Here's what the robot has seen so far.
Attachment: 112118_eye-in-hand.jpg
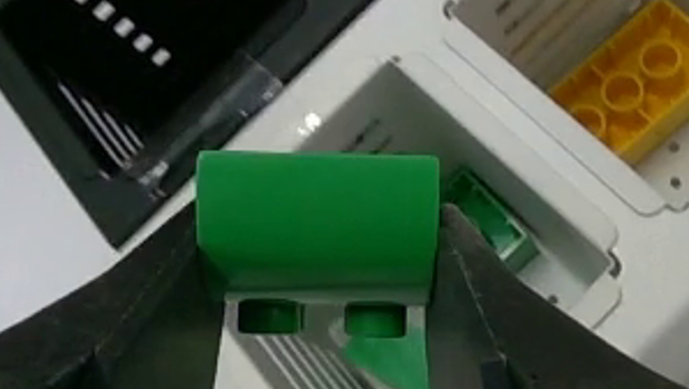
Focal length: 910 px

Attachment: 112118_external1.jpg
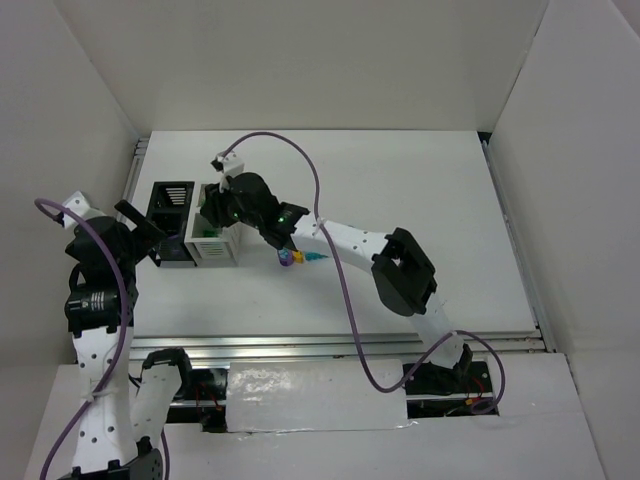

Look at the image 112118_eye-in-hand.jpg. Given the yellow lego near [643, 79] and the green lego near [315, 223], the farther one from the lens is the yellow lego.
